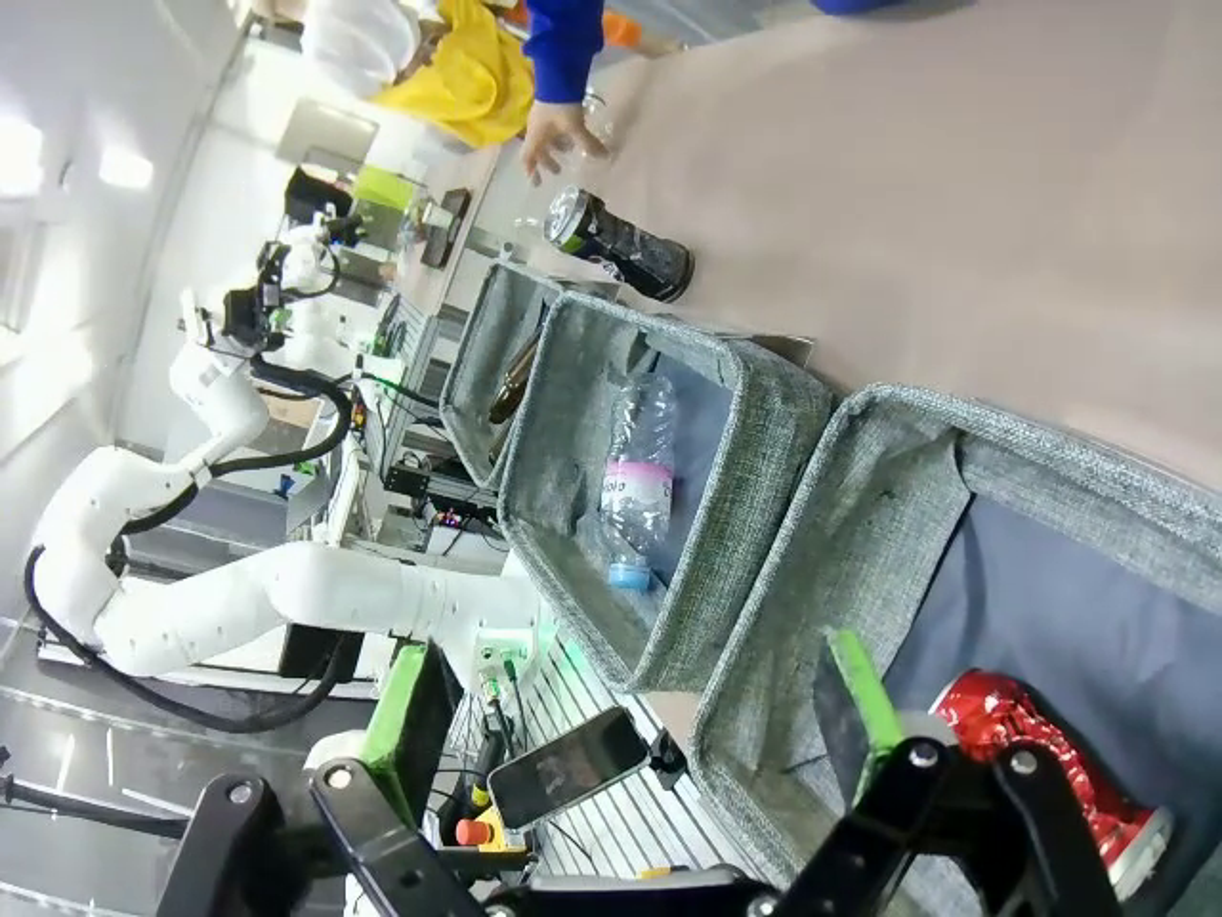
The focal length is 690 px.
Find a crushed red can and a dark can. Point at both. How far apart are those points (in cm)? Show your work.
Crushed red can: pixel (990, 711), depth: about 24.4 cm
Dark can: pixel (655, 266), depth: about 59.8 cm
Gap in the image plane: about 30.5 cm
Depth gap = 59.8 - 24.4 = 35.4 cm
Straight-line distance = sqrt(gap in the image plane^2 + depth gap^2) = sqrt(30.5^2 + 35.4^2) = 46.7 cm
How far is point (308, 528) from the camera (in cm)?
275.5
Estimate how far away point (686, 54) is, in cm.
73.8
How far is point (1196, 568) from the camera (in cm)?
20.3
